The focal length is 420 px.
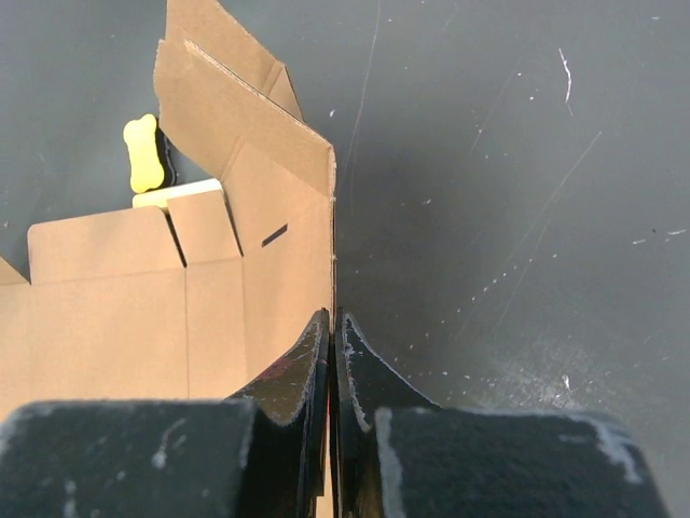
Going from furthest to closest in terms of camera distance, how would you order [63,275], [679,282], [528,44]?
1. [63,275]
2. [528,44]
3. [679,282]

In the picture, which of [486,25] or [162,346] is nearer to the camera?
[486,25]

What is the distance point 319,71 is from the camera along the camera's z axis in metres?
0.364

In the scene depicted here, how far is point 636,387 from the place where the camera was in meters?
0.274

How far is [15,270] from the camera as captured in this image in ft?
1.356

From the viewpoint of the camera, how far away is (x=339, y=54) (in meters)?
0.360

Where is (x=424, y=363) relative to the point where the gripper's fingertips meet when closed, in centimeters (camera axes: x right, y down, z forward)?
(6.3, 5.5, 16.7)

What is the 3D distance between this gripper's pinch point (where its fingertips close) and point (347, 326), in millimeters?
24

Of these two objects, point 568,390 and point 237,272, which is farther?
point 237,272

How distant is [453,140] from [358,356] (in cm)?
26.3

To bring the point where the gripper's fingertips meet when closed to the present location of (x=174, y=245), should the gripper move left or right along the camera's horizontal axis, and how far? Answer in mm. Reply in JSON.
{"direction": "left", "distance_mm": 145}

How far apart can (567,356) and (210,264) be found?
285mm

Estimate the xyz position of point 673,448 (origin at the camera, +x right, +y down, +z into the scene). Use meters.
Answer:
(0.208, 0.118, 0.265)

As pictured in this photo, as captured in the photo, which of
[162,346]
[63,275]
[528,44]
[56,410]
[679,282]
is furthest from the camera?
[63,275]

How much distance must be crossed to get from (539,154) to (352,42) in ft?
0.595

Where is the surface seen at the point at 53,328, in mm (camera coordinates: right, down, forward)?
(-280, 63, 401)

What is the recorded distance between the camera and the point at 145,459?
0.031 meters

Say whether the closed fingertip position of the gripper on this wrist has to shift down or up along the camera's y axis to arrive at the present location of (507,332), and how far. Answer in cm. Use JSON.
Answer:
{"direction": "down", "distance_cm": 3.0}

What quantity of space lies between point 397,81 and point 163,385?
323mm

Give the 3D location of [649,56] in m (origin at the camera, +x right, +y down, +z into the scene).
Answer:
(0.210, -0.142, 0.288)

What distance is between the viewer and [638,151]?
0.285m

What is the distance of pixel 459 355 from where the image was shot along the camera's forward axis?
1.014 ft

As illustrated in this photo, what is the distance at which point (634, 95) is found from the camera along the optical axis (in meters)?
0.289

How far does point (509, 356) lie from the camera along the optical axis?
299 mm

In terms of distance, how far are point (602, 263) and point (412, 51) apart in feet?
0.712

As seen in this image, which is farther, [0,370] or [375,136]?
[0,370]

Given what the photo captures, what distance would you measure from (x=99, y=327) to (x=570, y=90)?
1.442 feet
